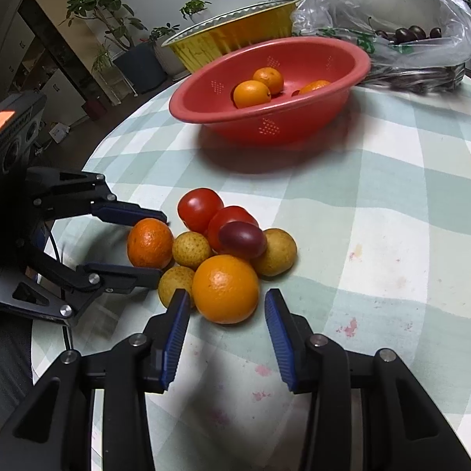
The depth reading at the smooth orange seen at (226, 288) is 11.2 centimetres.
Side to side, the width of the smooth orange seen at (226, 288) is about 3.5 centimetres.
